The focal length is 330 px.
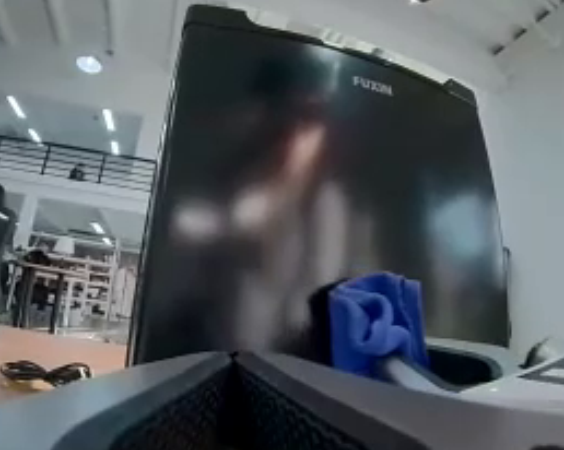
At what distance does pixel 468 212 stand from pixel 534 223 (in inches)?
96.84

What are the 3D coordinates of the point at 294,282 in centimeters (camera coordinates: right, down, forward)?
(1.0, 4.8, 27.5)

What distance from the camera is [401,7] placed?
2059 mm

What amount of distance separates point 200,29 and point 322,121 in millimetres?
161

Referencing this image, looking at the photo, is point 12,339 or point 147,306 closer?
point 147,306

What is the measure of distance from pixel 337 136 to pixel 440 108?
17.7cm

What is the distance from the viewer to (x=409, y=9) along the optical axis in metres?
2.090

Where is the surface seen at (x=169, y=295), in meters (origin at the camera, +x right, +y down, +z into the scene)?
(-0.084, 0.055, 0.238)

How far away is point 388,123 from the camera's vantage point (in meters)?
0.352

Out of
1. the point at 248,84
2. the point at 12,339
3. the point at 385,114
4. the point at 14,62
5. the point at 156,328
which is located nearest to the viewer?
the point at 156,328

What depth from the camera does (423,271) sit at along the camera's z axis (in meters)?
0.329

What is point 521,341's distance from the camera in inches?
85.22

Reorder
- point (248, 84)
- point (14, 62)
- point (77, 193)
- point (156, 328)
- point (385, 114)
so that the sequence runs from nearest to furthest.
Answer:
1. point (156, 328)
2. point (248, 84)
3. point (385, 114)
4. point (14, 62)
5. point (77, 193)

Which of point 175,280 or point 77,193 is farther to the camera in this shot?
point 77,193

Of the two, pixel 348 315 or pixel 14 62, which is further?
pixel 14 62

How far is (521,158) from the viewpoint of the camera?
2.324m

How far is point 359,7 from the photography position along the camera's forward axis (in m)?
1.926

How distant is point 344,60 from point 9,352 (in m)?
0.927

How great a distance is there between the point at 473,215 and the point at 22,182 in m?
6.640

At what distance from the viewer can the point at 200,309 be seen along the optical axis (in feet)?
0.800

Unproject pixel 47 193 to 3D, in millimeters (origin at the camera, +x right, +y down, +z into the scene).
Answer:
(-4206, -505, 4974)

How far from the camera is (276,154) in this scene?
0.294 m

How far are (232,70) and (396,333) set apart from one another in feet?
0.889
